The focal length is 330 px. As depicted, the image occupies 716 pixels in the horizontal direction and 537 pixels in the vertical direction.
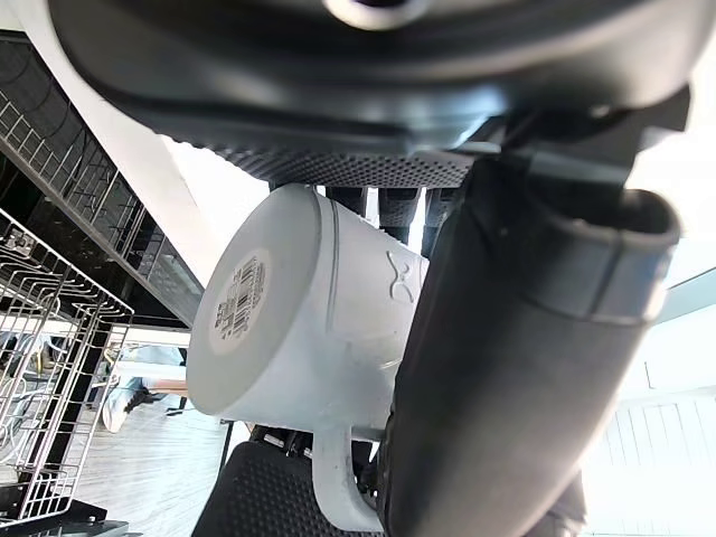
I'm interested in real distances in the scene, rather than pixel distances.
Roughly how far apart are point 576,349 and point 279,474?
0.109m

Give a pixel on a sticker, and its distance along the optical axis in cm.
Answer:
(245, 301), 9.2 cm

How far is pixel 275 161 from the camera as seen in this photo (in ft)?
0.275

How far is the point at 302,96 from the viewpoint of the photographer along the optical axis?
0.045 m

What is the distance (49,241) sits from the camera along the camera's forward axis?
407mm

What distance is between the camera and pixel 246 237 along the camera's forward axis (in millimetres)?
105

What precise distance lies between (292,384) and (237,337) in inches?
0.87

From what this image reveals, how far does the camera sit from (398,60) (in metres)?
0.040

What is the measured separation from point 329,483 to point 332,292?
0.165ft

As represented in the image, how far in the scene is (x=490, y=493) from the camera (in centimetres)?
5.8

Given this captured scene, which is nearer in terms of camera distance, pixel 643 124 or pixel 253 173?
pixel 643 124

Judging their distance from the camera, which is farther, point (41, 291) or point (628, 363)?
point (41, 291)

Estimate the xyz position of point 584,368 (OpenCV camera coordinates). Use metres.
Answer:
(0.031, 0.012, 0.049)

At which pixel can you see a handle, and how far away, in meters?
(336, 484), 0.086 meters

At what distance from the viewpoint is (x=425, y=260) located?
10.6cm

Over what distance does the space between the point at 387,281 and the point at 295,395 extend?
3.7cm

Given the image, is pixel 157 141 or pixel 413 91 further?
pixel 157 141

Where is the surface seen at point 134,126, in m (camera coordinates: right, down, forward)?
(-0.132, -0.087, 0.184)

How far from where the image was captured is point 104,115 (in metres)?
0.180
